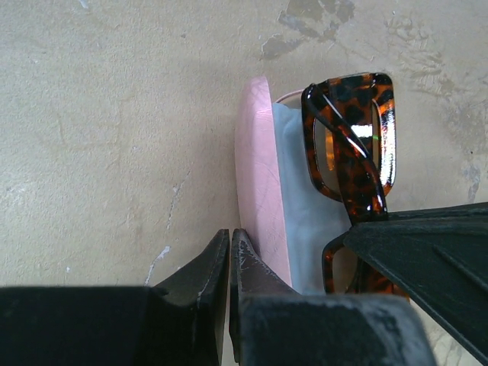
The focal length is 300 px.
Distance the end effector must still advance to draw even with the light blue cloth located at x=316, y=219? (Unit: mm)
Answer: 27
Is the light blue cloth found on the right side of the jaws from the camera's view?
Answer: yes
